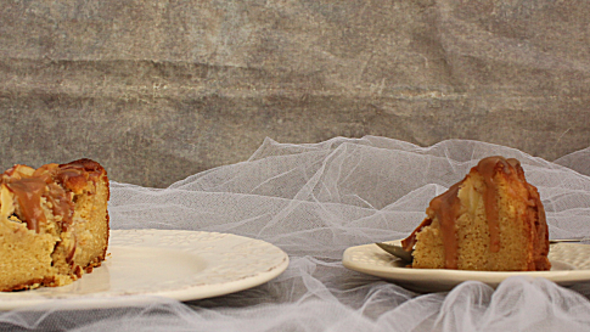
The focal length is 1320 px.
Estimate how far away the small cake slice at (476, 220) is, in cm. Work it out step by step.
Edges: (401, 243), (549, 244)
Physical size ≈ 8.7 cm
Size in the image = √((549 - 401)² + (244 - 243)²) = 148 px
Depth = focal length · physical size / size in the image = 1320 · 8.7 / 148 = 77.6 cm
